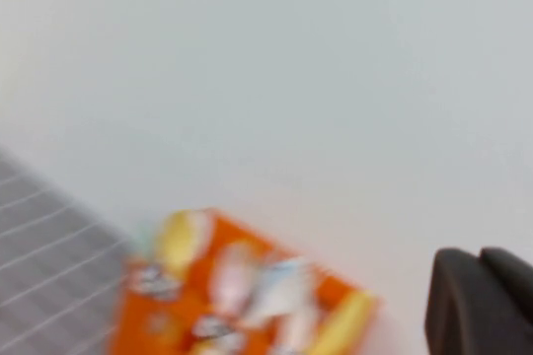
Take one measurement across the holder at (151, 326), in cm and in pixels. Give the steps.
Physical size ≈ 23.1 cm
Edges: (124, 282), (350, 282)
Apparent size = 350 - 124 = 226 px
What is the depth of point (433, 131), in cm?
57.2
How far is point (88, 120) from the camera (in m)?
0.813
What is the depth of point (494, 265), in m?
0.105
